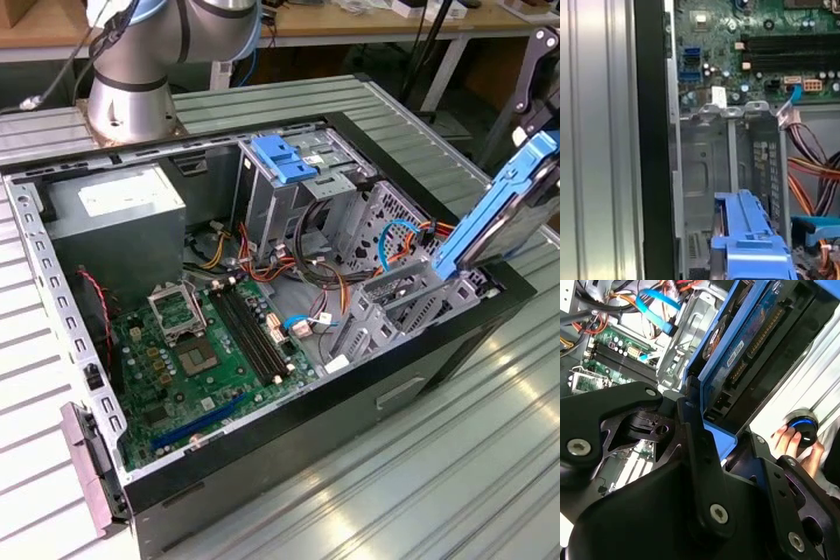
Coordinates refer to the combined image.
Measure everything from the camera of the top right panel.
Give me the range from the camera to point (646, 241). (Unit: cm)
28.3 cm
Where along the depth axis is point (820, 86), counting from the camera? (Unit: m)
0.436 m
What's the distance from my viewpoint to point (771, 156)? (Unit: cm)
34.8 cm
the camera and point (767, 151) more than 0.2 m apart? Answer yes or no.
yes
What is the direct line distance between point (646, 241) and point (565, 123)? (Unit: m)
0.217 m
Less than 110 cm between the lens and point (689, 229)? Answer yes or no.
yes
